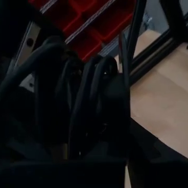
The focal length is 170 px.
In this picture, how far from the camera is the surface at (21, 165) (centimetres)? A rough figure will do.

roughly 4 centimetres

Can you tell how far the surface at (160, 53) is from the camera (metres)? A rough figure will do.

roughly 0.48 metres

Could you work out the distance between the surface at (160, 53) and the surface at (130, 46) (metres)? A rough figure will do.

roughly 0.11 metres

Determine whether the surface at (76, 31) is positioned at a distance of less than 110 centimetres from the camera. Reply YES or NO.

NO

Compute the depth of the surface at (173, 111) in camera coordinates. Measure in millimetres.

roughly 364 millimetres

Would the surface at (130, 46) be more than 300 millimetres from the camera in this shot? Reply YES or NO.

YES

